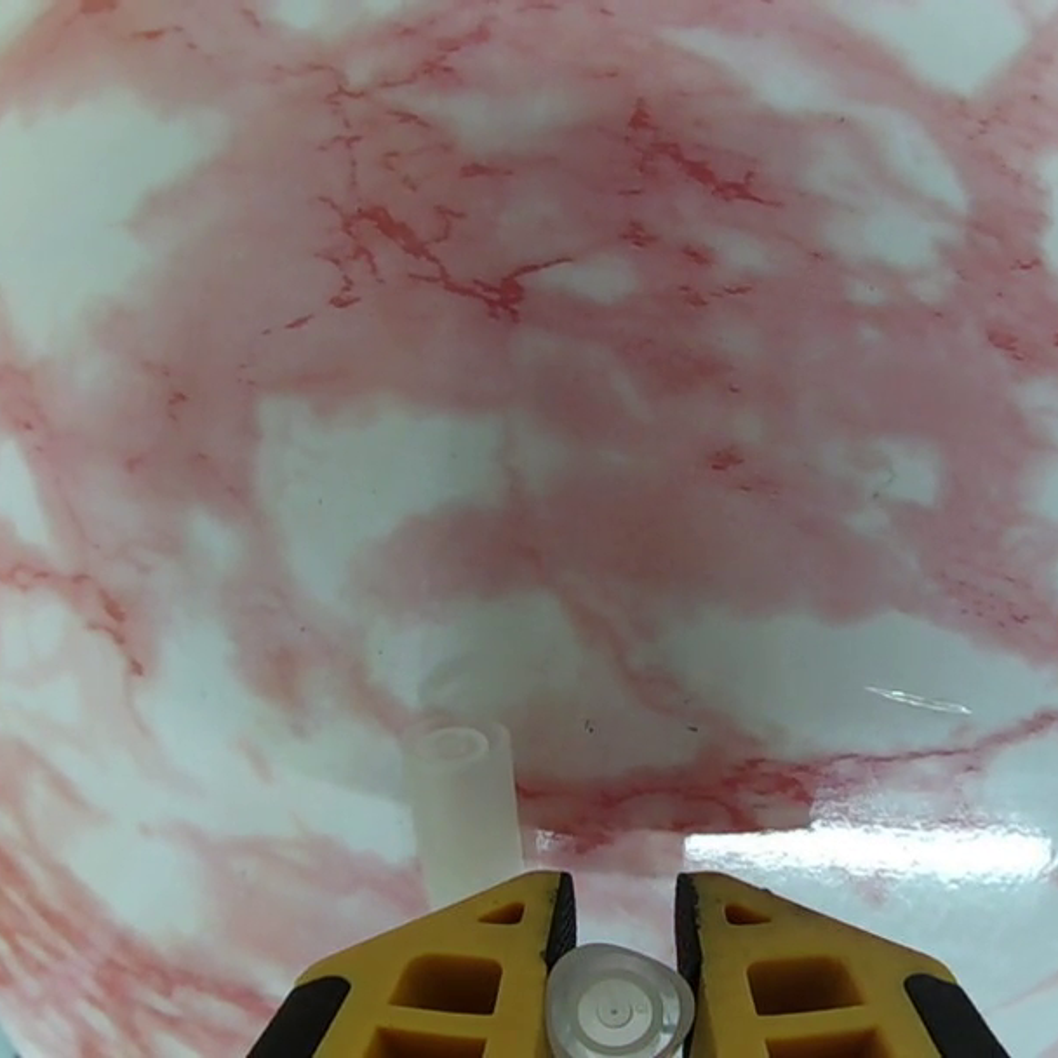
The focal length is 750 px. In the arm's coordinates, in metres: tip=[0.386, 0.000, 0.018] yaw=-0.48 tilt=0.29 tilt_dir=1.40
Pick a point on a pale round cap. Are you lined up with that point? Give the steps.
Pale round cap: at (622, 1006)
Going straight down, the gripper lands at: (649, 849)
Gap right in the picture ≈ 0.000 m
Gap up in the picture ≈ 0.008 m (measured parallel to the ground, though from here the point appears below the landing spot)
Picture right, in the arm's axes = (cos(yaw), sin(yaw)) = (cos(-0.48), sin(-0.48)) = (0.887, -0.462)
Picture up, in the arm's axes = (-sin(yaw), cos(yaw)) = (0.462, 0.887)
Move = gap right · picture right + gap up · picture up = 0.000 · (0.887, -0.462) + 0.008 · (0.462, 0.887) = (0.004, 0.007) m
Goal = tip + move = (0.386, 0.000) + (0.004, 0.007) = (0.390, 0.007) m
Length of the move = √(0.004² + 0.007²) = 0.008 m
Lined up (within 0.02 m)? 0.008 < 0.02, so yes
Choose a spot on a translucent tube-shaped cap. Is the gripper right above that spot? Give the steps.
Translucent tube-shaped cap: at (463, 808)
Going straight down, the gripper lands at: (649, 849)
Gap right in the picture ≈ -0.028 m
Gap up in the picture ≈ 0.006 m
Picture right, in the arm's axes = (cos(yaw), sin(yaw)) = (cos(-0.48), sin(-0.48)) = (0.887, -0.462)
Picture up, in the arm's axes = (-sin(yaw), cos(yaw)) = (0.462, 0.887)
Move = gap right · picture right + gap up · picture up = -0.028 · (0.887, -0.462) + 0.006 · (0.462, 0.887) = (-0.022, 0.018) m
Goal = tip + move = (0.386, 0.000) + (-0.022, 0.018) = (0.364, 0.018) m
Length of the move = √((-0.022)² + 0.018²) = 0.028 m
Lined up (within 0.02 m)? 0.028 ≥ 0.02, so no
